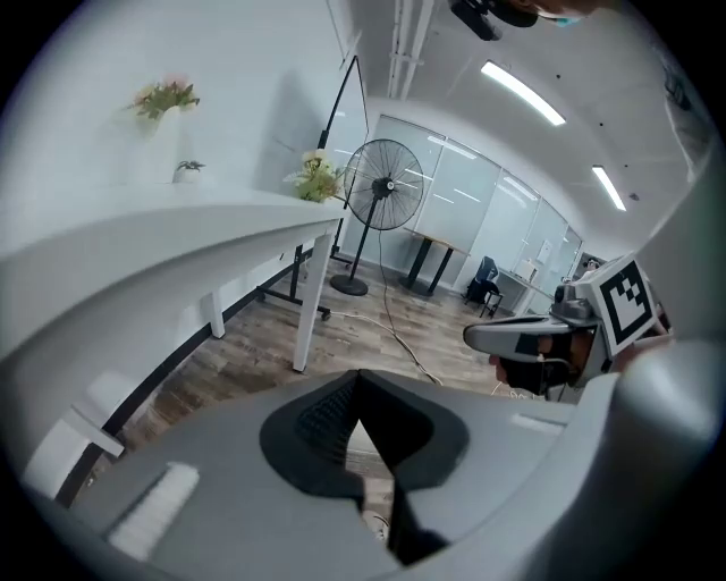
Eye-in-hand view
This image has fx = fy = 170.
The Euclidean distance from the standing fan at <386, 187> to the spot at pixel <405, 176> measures 28.5 cm.
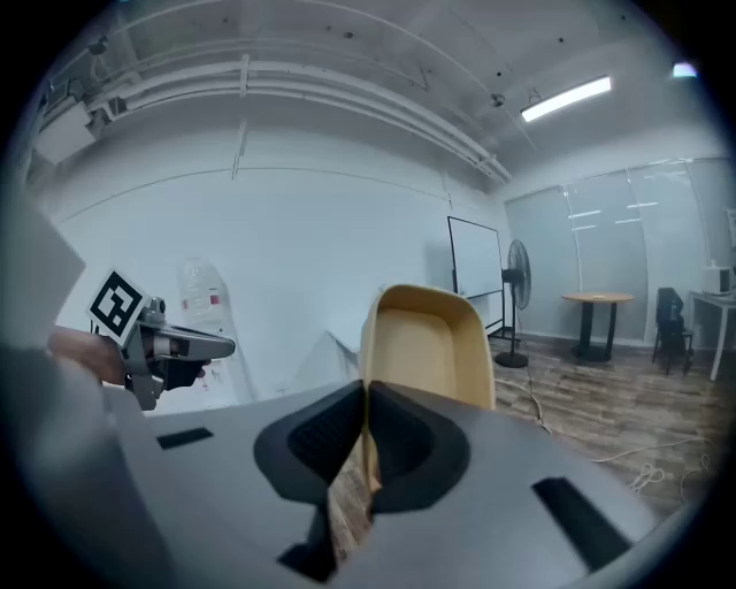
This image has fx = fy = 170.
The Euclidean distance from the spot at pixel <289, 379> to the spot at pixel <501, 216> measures 403.2 cm.
